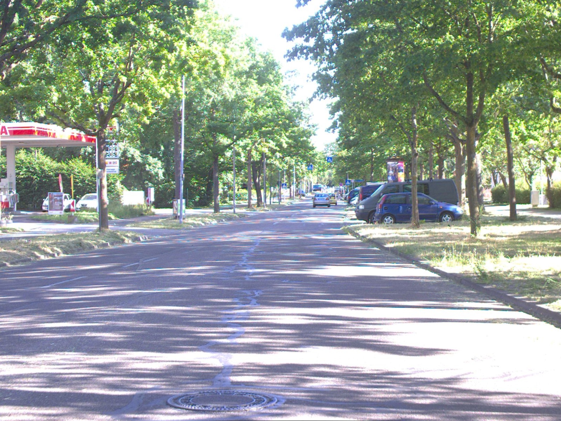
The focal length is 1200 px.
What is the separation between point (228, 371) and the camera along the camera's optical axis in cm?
1013

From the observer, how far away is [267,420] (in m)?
8.01

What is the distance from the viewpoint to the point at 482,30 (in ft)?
110

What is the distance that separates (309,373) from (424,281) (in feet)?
34.2

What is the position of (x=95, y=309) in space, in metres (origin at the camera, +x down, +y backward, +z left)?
(1.27, -15.52, 2.39)

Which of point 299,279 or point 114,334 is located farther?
point 299,279

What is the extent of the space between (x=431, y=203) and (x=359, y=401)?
4223cm

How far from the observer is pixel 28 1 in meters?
31.3

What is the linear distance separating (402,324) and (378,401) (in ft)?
16.3

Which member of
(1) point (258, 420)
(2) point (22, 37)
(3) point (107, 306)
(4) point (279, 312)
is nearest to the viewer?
(1) point (258, 420)

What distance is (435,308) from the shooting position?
1551 cm

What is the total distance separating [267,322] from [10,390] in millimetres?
4982

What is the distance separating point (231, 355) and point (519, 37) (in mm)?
22004

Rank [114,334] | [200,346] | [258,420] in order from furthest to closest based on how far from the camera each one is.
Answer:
[114,334]
[200,346]
[258,420]

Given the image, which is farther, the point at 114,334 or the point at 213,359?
the point at 114,334

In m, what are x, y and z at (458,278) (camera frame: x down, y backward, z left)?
(1.19, -21.18, -3.15)

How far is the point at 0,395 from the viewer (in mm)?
8911

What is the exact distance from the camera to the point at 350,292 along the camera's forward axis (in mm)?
18106

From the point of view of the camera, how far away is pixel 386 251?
29.5 meters

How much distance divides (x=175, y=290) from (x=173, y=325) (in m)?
4.90

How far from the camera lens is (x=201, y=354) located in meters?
11.1

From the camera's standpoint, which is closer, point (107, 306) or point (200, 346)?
point (200, 346)

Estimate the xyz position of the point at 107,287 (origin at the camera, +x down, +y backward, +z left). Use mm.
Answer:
(1230, -19414, 2789)
